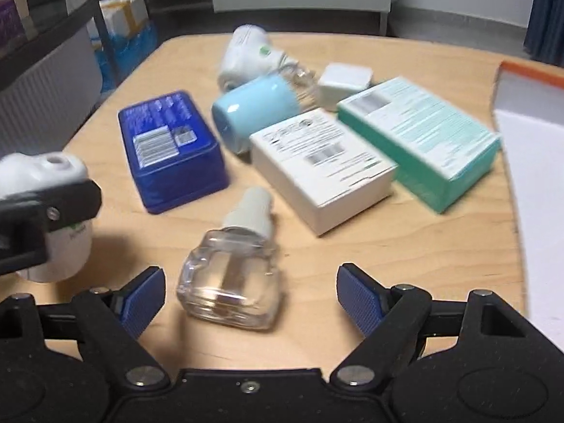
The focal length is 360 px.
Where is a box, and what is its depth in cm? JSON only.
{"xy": [324, 169], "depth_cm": 17.8}
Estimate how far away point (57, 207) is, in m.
0.12
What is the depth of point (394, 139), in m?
0.19
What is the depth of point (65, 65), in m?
0.51
